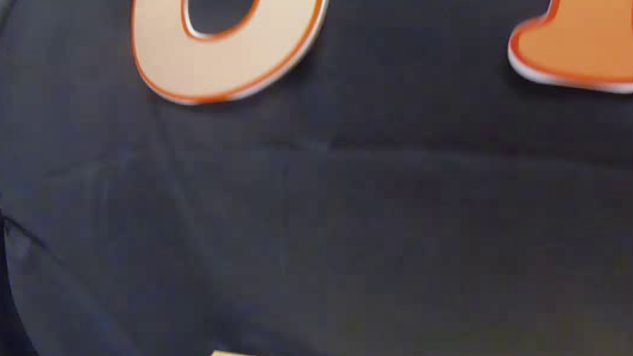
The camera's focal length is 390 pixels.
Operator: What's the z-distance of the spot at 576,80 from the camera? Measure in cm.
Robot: 23.4
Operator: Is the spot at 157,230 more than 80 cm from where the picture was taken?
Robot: No.
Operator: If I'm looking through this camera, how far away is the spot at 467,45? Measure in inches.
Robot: 10.5
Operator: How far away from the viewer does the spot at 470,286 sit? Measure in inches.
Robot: 13.8
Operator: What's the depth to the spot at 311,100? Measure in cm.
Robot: 34.9
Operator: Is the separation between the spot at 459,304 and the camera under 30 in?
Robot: Yes.
